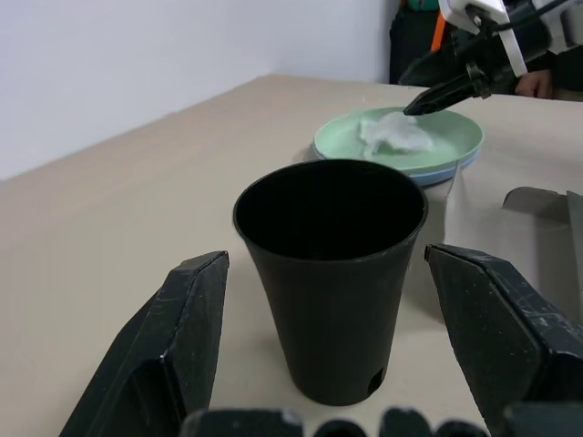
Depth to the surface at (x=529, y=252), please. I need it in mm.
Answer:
Somewhere near 267 millimeters.
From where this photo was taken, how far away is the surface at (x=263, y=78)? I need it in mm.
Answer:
Maybe 765 millimeters.
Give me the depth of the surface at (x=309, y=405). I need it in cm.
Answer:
That's 19.2 centimeters.
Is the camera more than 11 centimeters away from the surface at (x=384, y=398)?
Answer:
Yes
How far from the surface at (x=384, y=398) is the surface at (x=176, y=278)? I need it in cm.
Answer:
Close to 15.7 centimeters.
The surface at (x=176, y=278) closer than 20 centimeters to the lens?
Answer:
Yes
